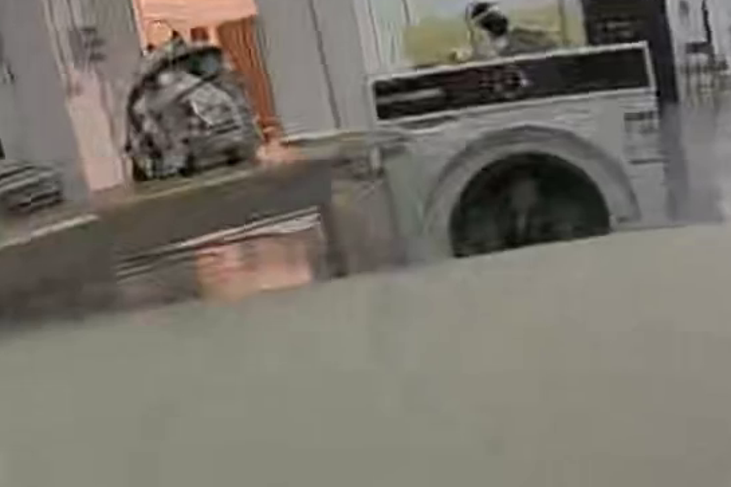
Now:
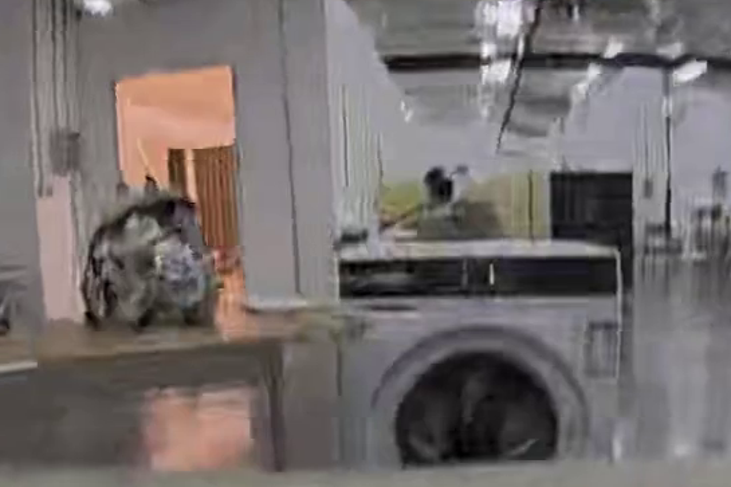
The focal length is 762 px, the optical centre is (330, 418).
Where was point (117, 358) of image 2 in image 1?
[169, 200]
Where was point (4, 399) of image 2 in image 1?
[65, 259]
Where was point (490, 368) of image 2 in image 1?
[536, 177]
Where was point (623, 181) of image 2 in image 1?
[655, 0]
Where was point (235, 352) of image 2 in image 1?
[282, 184]
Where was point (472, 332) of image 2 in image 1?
[510, 135]
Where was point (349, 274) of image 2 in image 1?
[383, 96]
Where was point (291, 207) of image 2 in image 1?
[322, 65]
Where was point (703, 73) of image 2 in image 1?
out of view
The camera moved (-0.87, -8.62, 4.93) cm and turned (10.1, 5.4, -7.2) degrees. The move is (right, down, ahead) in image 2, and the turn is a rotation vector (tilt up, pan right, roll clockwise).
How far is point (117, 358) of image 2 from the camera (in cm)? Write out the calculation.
In image 1: (169, 200)
Lens distortion: too large to triangulate
Depth by eye ≈ 124.2 cm
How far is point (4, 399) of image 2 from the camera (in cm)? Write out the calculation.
In image 1: (65, 259)
Lens distortion: too large to triangulate
Depth by eye ≈ 120.8 cm
